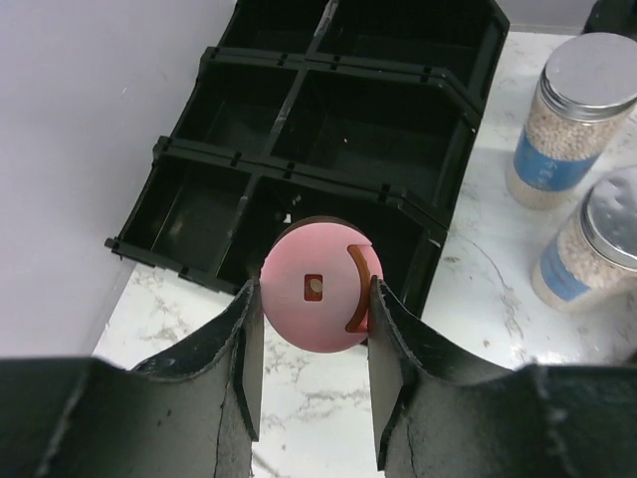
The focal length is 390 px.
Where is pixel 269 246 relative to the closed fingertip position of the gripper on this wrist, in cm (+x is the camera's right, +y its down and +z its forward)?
(-5.6, -1.2, 26.4)

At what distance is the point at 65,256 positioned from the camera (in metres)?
0.40

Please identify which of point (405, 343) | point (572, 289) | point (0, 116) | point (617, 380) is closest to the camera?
point (617, 380)

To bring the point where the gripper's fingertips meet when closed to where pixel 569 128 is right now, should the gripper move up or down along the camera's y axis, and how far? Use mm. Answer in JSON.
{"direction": "up", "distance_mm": 91}

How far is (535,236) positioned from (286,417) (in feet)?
0.93

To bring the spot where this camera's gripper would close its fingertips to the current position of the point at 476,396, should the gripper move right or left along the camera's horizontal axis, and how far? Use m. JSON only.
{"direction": "right", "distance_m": 0.021}

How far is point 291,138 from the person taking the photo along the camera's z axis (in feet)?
1.28

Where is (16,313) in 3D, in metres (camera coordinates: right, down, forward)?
(-0.292, 0.069, 0.366)

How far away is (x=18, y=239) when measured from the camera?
0.35 m

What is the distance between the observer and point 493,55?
15.41 inches

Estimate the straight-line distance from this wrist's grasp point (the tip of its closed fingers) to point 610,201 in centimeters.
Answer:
17.2

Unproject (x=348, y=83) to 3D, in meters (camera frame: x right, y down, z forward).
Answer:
(0.024, -0.156, 0.385)

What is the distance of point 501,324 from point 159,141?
0.38 meters

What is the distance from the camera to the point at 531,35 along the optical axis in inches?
16.73

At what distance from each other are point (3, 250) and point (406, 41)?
1.545 ft

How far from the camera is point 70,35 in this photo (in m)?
0.35

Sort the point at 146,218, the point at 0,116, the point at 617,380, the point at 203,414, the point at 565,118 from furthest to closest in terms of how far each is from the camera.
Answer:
the point at 146,218, the point at 0,116, the point at 565,118, the point at 203,414, the point at 617,380

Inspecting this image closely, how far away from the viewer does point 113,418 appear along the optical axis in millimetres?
45

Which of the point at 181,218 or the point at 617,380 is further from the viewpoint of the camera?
the point at 181,218

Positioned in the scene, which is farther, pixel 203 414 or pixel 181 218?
pixel 181 218

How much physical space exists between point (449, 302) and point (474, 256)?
0.162ft

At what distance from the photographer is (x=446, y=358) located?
0.252 ft

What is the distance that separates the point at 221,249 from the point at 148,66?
0.787 feet

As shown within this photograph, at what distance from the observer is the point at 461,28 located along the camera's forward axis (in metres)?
0.42

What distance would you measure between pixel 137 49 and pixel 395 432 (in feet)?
1.49

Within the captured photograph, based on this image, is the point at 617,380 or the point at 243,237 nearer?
the point at 617,380

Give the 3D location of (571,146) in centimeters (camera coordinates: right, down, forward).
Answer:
(17.0, -6.4, 26.5)
